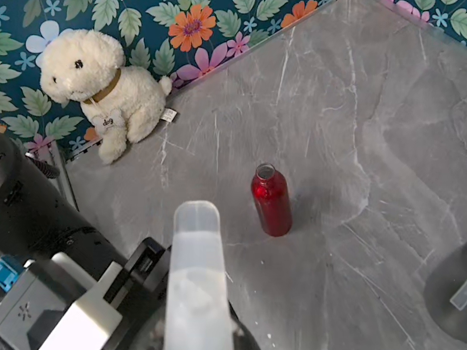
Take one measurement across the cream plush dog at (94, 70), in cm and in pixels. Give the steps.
Actual size ≈ 22.4 cm
Edges: (62, 33), (148, 134)
Apparent size = √((148 - 62)² + (134 - 33)²) = 133 px
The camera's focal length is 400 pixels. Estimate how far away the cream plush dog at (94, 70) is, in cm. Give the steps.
Depth = focal length × actual size / apparent size = 400 × 22.4 / 133 = 67.4 cm
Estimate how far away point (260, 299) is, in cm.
53.3
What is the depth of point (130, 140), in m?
0.75
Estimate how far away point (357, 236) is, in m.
0.55
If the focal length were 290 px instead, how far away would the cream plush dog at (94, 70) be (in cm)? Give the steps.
Depth = focal length × actual size / apparent size = 290 × 22.4 / 133 = 48.8 cm
